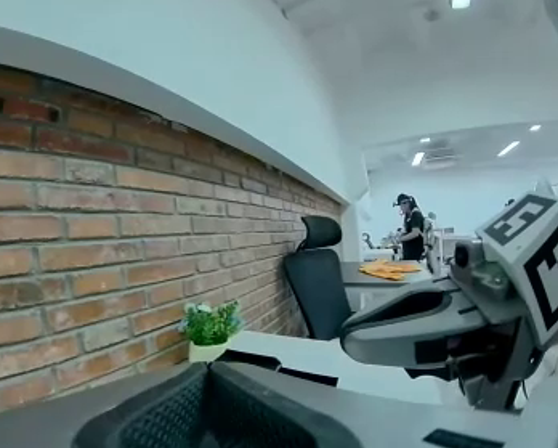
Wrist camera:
In this picture, how far from the camera is point (113, 227) (centimeters)?

44.3 centimeters

For this image, determine the depth of point (202, 214). Measure in centimeters.

73.9 centimeters

Depth of point (40, 138) from the viewer (centimeters)?

30.8 centimeters

Looking from the camera, how much further away is point (353, 153) than point (18, 344) (centimeters)?

289.4 centimeters

